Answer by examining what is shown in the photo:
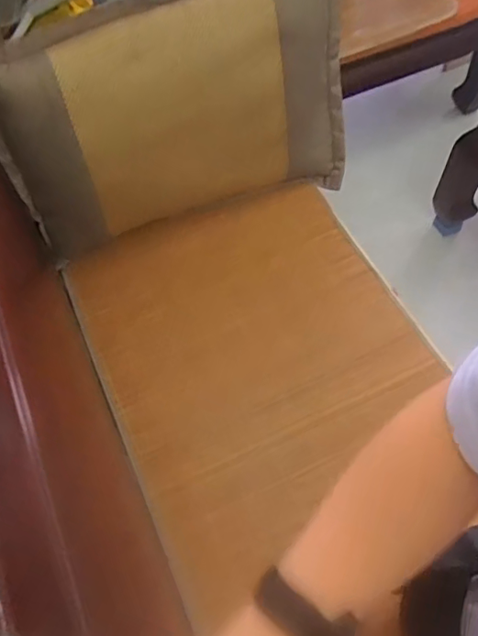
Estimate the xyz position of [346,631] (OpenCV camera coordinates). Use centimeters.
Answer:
(5.9, 17.3, 29.1)

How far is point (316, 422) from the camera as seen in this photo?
34.73 inches

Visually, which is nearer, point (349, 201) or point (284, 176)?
point (284, 176)

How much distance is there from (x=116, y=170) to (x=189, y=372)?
0.422 meters

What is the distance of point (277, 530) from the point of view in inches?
32.13

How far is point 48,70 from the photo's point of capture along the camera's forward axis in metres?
0.891

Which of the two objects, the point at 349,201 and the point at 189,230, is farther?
the point at 349,201

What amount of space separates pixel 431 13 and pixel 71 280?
1258 mm

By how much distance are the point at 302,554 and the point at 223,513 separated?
548 mm

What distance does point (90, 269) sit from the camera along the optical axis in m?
1.095

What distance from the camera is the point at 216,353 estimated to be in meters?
1.016

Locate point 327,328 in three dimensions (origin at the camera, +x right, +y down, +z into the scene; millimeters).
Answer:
(169, 21, 1042)

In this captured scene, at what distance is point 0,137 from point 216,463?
2.175 ft

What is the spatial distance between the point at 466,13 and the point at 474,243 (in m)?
0.650

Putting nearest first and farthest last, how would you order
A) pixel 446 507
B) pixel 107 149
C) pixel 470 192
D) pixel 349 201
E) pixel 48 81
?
pixel 446 507
pixel 48 81
pixel 107 149
pixel 470 192
pixel 349 201

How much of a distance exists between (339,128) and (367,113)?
0.645 meters

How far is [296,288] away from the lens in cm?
108.7

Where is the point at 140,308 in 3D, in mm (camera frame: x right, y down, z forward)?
(-191, -18, 1039)

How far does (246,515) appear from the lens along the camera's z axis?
0.821 meters

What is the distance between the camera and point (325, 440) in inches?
34.34

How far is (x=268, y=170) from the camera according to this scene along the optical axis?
1.198 meters

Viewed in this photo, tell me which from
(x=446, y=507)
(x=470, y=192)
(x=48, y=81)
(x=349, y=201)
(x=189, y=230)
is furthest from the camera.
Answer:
(x=349, y=201)

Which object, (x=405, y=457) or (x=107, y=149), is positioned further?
(x=107, y=149)
